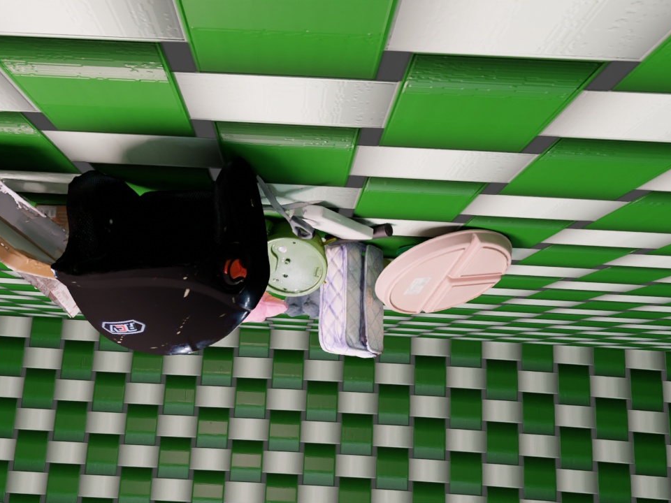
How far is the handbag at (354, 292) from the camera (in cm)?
110.6
